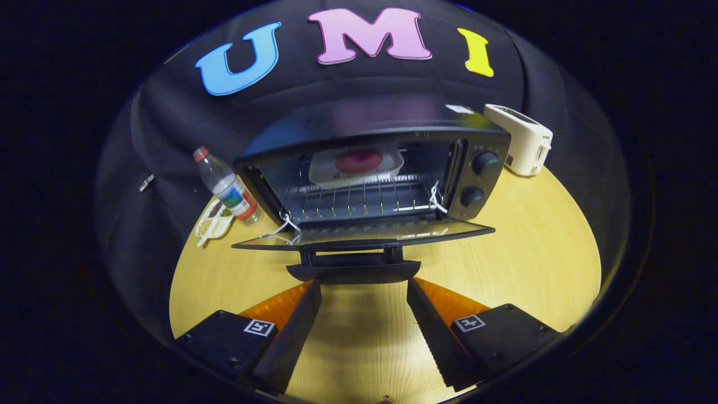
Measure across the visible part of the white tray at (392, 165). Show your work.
Actual span ≈ 18.2 cm
Edge pixels: (308, 171), (403, 160)
Apparent span = √((403 - 308)² + (171 - 160)²) = 96 px
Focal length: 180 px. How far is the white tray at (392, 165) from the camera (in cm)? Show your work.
Distance = focal length · actual span / apparent span = 180 · 18.2 / 96 = 34.1 cm
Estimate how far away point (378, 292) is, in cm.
19.9
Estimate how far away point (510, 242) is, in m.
0.21
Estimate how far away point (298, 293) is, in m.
0.12
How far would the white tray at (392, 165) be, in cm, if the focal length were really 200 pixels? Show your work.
Distance = focal length · actual span / apparent span = 200 · 18.2 / 96 = 37.9 cm
